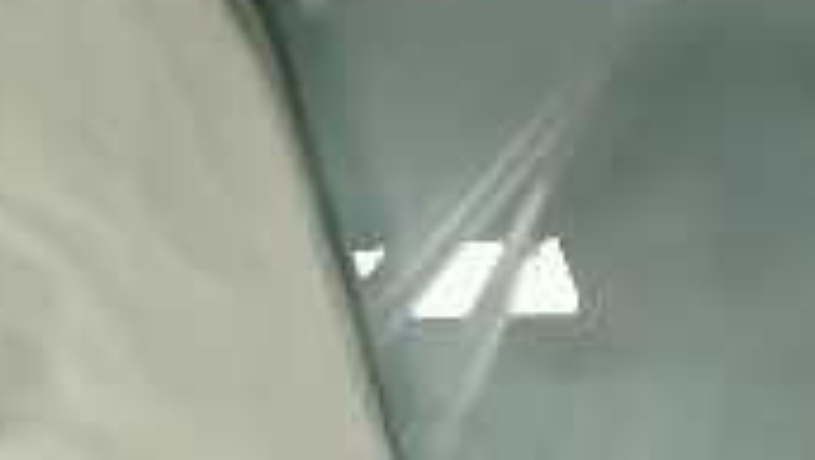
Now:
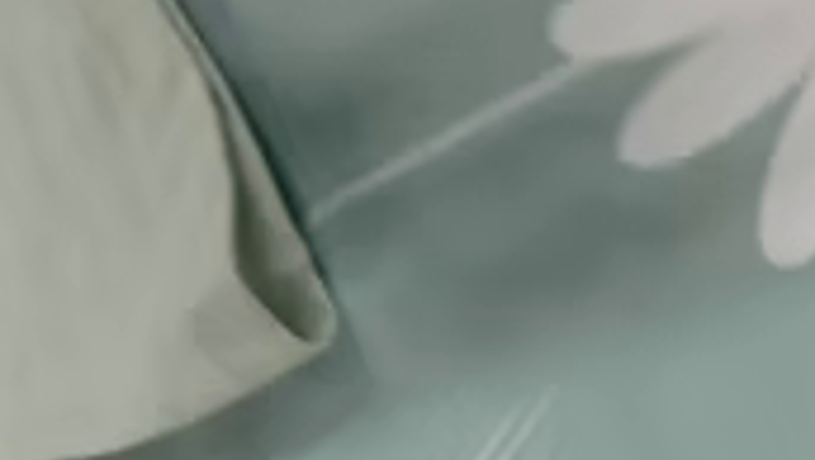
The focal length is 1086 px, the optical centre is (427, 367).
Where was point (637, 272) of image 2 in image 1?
out of view
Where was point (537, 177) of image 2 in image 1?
out of view
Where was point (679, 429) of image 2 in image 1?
out of view
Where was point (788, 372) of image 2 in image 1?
out of view
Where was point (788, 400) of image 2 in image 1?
out of view
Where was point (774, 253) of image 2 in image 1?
out of view
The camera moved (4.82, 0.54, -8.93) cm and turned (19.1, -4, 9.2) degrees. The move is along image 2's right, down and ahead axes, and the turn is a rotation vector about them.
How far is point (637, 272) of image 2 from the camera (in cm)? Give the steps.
Match in image 1: out of view, so can't triangulate
Depth by eye ≈ 20.3 cm
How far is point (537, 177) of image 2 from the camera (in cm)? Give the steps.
Match in image 1: out of view, so can't triangulate
Depth by eye ≈ 20.2 cm
